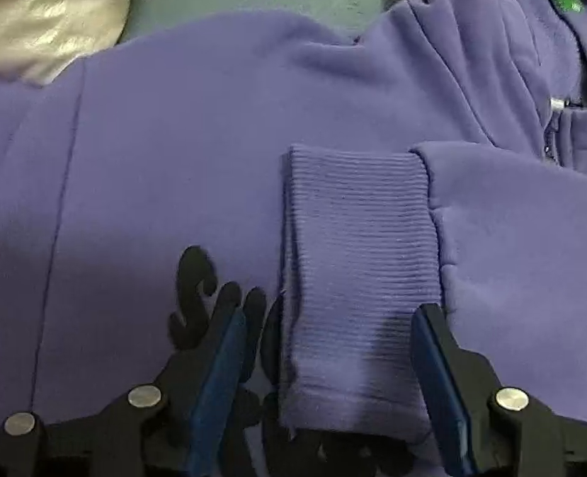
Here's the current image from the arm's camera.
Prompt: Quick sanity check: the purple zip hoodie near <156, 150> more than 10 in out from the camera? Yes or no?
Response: no

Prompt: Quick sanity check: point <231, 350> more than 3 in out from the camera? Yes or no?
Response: yes

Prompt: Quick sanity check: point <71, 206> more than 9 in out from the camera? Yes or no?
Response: no

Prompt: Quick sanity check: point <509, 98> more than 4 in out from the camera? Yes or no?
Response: yes

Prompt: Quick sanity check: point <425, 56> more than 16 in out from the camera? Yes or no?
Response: no

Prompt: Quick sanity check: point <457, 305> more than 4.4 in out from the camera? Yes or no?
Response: yes

